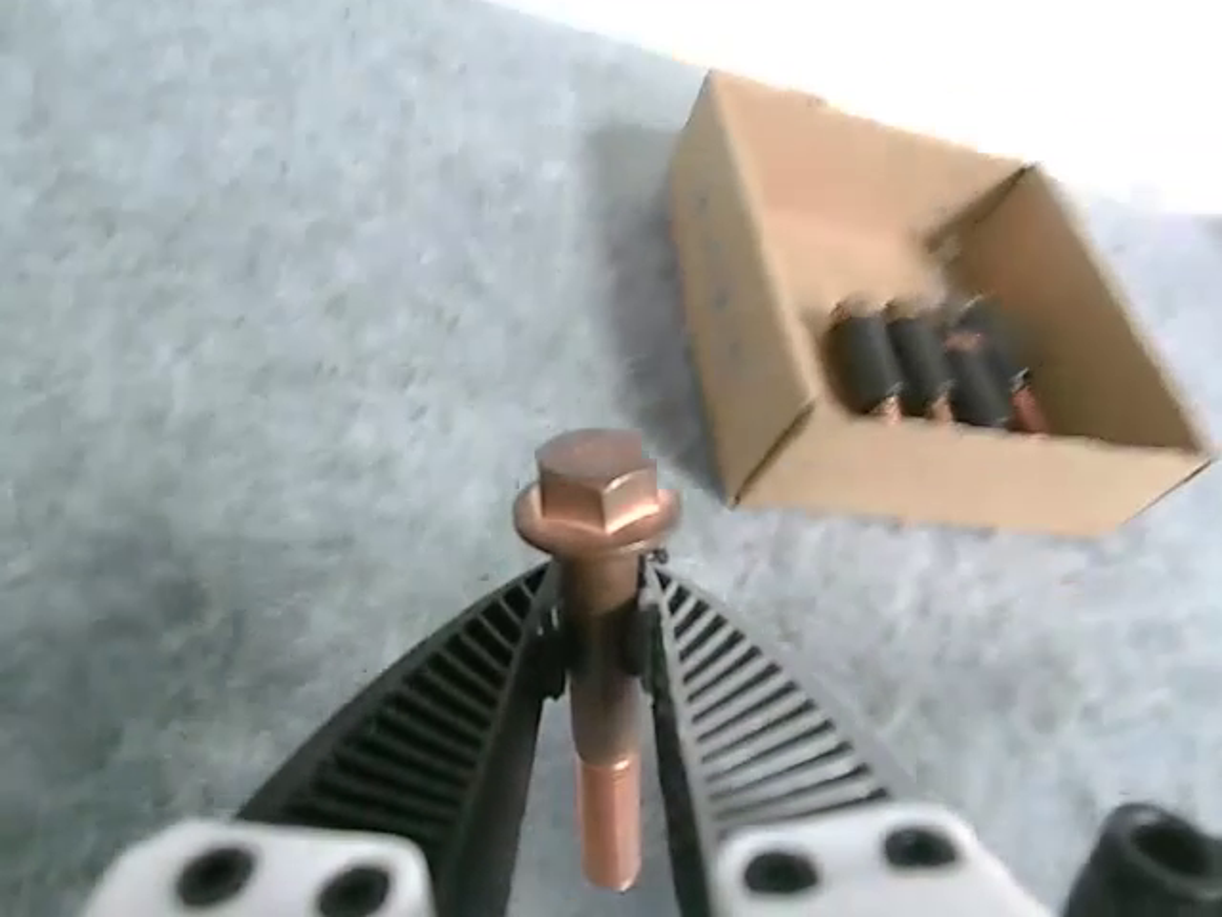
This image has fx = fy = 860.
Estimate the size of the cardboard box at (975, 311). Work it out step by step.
Real size ≈ 15.8 cm
Endpoints: (684, 284), (1132, 326)
Apparent size = √((1132 - 684)² + (326 - 284)²) = 450 px
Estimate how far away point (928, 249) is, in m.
0.387
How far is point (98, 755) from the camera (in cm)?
17.0
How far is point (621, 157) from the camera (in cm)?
35.4
